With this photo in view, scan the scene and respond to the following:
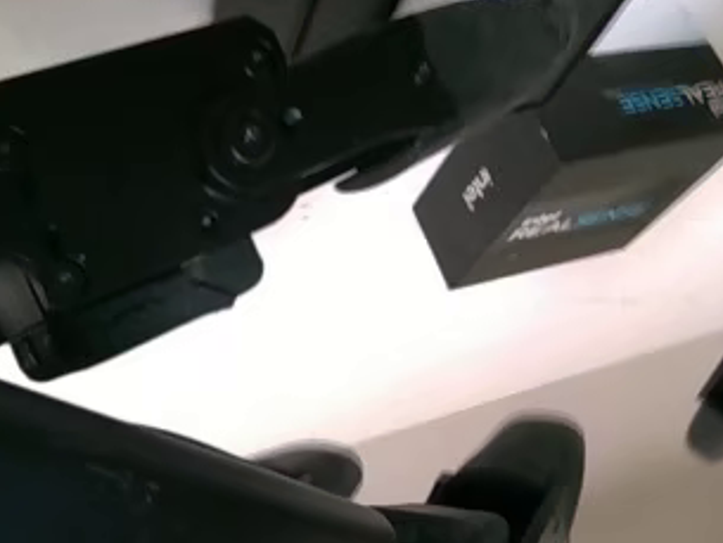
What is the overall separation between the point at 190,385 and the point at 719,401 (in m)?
0.272

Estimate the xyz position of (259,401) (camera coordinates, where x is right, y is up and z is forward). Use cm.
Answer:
(-6.2, -7.8, 56.0)

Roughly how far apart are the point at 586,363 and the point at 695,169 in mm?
524

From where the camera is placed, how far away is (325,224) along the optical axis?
0.365 metres

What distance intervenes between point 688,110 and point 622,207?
0.151ft

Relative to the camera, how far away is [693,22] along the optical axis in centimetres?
32.7

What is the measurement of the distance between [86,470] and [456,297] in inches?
18.04

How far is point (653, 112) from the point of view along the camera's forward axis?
0.320 metres

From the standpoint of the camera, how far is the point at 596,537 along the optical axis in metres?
0.899

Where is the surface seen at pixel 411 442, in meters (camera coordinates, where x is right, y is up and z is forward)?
(0.044, -0.152, 0.831)

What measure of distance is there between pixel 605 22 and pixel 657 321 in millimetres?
585

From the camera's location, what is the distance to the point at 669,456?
0.943m

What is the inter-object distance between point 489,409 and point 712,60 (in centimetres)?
55.9

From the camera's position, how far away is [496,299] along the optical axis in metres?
0.551

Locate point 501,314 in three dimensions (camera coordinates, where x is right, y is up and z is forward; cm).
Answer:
(8.6, -2.7, 58.3)

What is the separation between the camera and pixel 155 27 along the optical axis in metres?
0.227

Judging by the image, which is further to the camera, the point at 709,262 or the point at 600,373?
the point at 600,373

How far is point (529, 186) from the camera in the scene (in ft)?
1.018

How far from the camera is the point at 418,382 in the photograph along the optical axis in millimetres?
671
